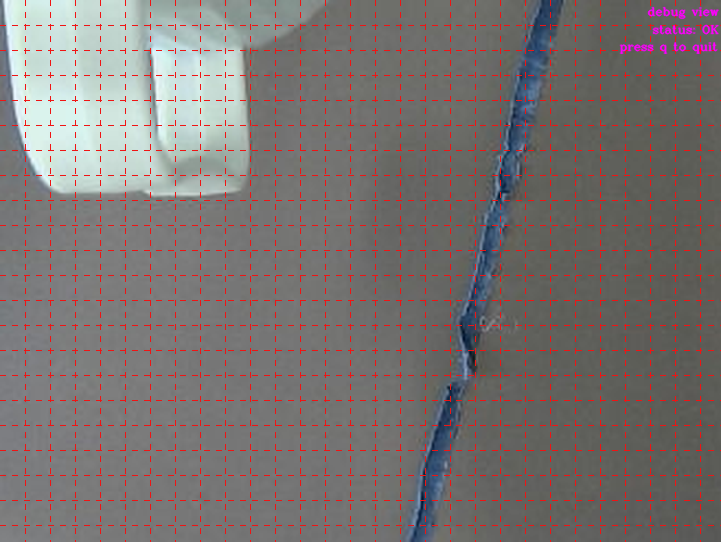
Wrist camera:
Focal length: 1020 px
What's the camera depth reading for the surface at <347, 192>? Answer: 377 mm.
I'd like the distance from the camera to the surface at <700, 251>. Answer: 342 mm.
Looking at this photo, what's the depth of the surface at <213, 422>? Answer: 375 mm.
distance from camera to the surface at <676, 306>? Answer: 341 mm.
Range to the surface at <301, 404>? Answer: 368 mm.
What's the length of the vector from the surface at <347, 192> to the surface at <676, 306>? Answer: 124 mm.
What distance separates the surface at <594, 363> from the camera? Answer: 345 mm.
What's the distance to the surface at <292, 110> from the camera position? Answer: 387 mm.
